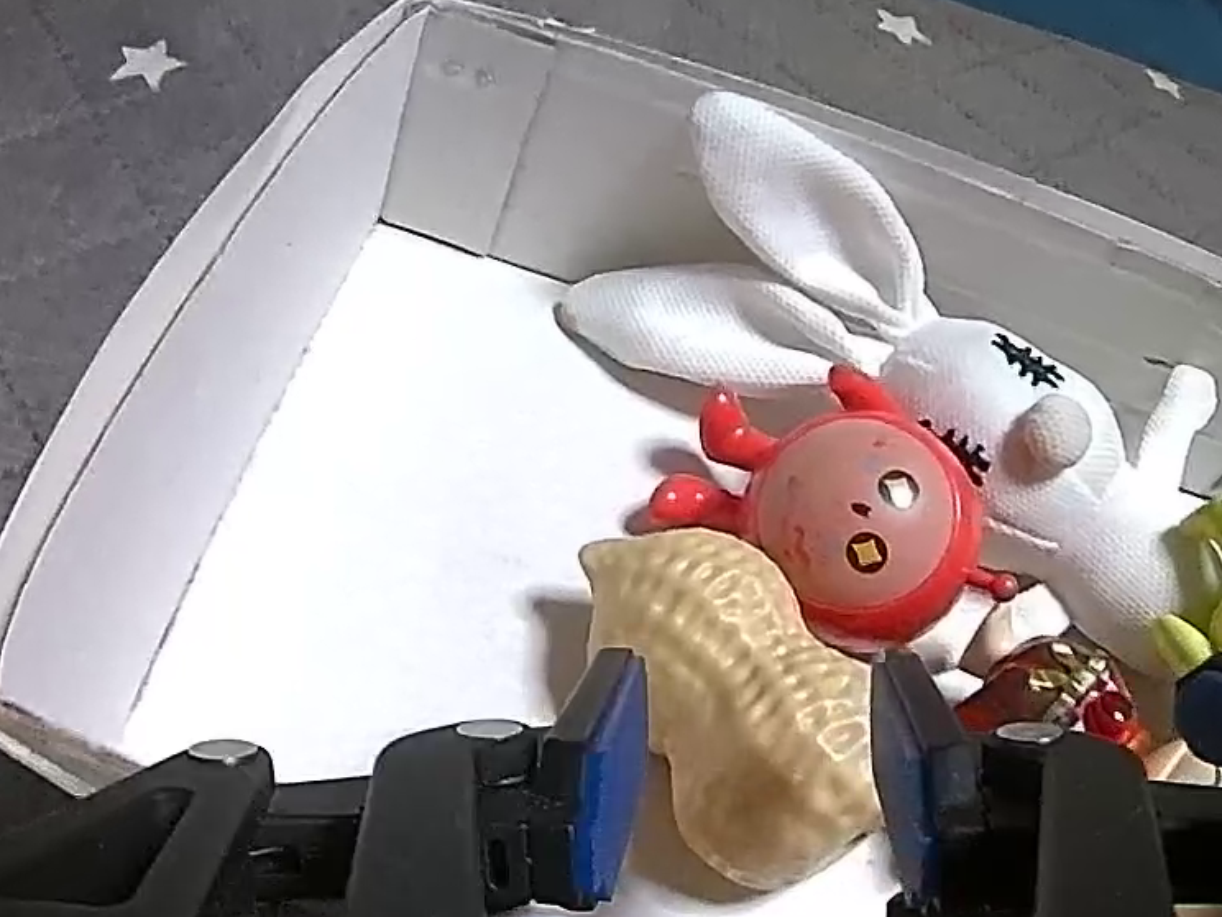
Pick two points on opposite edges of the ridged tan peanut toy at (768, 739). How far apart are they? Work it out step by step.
Physical size ≈ 6.3 cm
Edges: (669, 532), (827, 860)
Size in the image = √((827 - 669)² + (860 - 532)²) = 364 px
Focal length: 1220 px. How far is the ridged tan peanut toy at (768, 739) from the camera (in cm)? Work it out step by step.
Depth = focal length × physical size / size in the image = 1220 × 6.3 / 364 = 21.1 cm
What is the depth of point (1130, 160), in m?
0.465
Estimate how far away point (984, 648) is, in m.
0.228
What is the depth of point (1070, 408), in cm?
25.2
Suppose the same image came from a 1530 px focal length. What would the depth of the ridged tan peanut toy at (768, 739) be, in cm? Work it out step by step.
Depth = focal length × physical size / size in the image = 1530 × 6.3 / 364 = 26.5 cm
